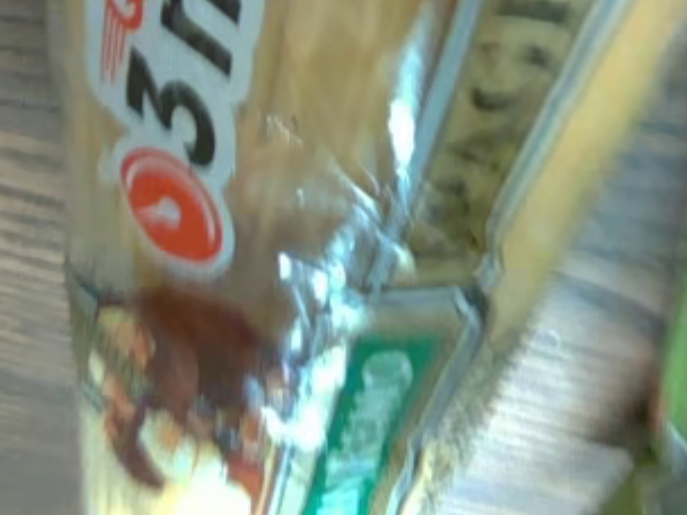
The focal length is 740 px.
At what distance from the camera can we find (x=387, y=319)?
9.3cm

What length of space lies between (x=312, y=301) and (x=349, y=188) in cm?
1.7

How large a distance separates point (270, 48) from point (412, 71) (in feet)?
0.05

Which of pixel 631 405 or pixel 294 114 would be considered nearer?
pixel 294 114

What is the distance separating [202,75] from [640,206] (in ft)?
0.26

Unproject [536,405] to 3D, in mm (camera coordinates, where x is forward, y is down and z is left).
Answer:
(155, 31, -41)

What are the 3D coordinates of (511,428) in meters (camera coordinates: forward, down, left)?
(0.160, 0.037, -0.037)

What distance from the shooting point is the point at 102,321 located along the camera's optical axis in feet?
0.36

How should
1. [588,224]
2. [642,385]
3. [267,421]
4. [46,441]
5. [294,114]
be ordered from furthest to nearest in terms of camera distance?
[46,441] > [642,385] > [588,224] > [267,421] > [294,114]

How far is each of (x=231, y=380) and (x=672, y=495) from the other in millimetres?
92

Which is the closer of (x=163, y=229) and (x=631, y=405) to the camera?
(x=163, y=229)

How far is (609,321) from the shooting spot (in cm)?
13.8

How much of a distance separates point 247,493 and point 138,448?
2.0cm

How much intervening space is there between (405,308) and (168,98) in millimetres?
38

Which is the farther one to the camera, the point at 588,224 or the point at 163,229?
the point at 588,224

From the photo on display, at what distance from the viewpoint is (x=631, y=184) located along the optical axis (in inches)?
4.75

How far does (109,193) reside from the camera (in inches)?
3.65

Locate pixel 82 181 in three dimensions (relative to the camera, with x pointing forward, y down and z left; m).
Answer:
(0.097, -0.010, 0.035)

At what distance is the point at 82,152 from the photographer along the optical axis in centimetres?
9.4

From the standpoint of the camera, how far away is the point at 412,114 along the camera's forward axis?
0.248 feet

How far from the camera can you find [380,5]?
0.07 metres

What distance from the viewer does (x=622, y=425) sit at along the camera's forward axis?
0.508ft

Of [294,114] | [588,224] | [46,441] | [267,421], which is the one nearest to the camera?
[294,114]
